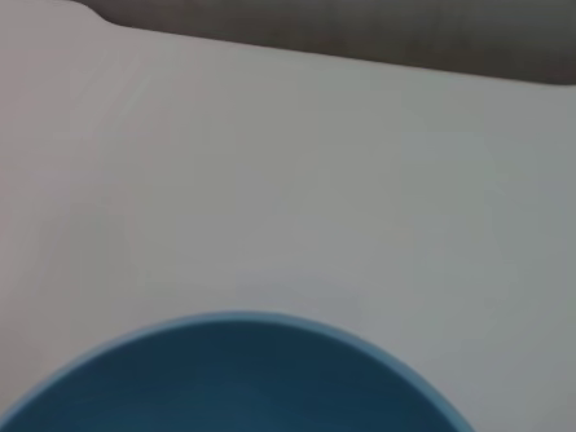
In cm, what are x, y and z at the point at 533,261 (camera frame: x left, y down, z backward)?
(-12.0, 2.2, -37.9)

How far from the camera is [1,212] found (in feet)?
1.463

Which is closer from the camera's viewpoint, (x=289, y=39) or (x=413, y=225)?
(x=413, y=225)

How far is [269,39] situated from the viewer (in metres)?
0.586

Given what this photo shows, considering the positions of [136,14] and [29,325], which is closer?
[29,325]

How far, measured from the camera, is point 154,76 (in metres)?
0.538

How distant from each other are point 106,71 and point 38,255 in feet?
0.583

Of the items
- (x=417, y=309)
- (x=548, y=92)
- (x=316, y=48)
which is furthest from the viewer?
(x=316, y=48)

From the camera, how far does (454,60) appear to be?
0.539 metres

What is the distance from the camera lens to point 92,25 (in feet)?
1.952

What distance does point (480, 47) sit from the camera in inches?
20.68

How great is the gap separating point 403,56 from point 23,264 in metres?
0.292

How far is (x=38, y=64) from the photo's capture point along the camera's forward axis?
56.4 cm

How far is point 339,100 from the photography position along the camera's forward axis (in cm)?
49.8

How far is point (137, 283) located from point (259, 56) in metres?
0.215

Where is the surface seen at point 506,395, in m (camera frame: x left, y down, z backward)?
(-0.091, 0.074, -0.325)

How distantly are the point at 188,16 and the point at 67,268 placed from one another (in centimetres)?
26.6

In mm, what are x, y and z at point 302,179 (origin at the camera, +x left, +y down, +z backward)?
(-8, -21, -444)

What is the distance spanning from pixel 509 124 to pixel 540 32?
0.084 meters

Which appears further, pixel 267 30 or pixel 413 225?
pixel 267 30

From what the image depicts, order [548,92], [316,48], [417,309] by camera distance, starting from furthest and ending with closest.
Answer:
[316,48]
[548,92]
[417,309]

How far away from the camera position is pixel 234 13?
0.582 m

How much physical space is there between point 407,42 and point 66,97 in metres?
0.234
